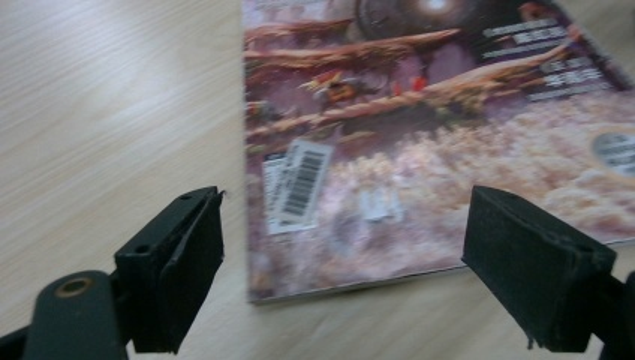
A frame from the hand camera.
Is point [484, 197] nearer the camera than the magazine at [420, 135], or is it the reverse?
point [484, 197]
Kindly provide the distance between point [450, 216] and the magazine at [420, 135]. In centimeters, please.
4.1 centimeters
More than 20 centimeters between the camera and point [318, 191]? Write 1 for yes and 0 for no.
0
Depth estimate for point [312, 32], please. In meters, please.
0.196 meters
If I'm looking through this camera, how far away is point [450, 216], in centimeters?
13.2 centimeters
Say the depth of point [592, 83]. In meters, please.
0.158 meters
